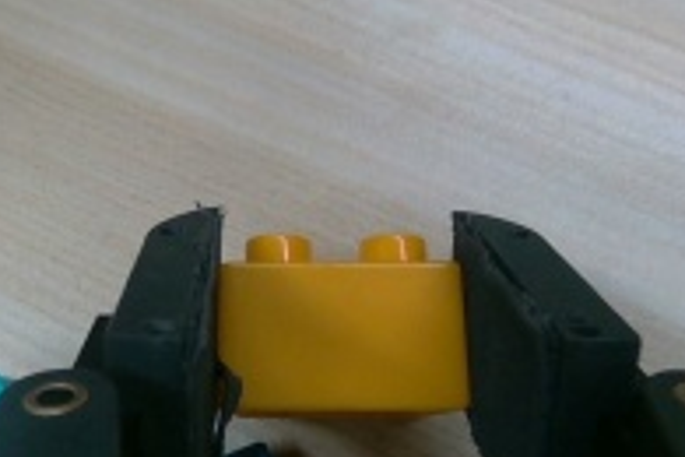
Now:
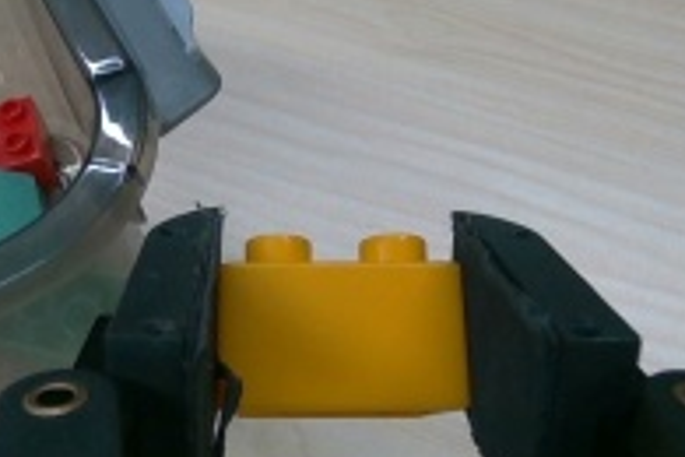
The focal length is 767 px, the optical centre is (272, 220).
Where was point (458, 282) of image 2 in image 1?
on the gripper
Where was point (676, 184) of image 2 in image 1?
out of view
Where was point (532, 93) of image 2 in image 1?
out of view
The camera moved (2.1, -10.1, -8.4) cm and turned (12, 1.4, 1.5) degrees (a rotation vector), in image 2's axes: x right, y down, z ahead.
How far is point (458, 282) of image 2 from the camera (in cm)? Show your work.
Same point in image 1: it moves with the camera, so can't triangulate
Estimated depth ≈ 9.5 cm
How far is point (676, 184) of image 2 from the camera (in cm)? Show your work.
Same point in image 1: out of view, so can't triangulate
Estimated depth ≈ 27.6 cm
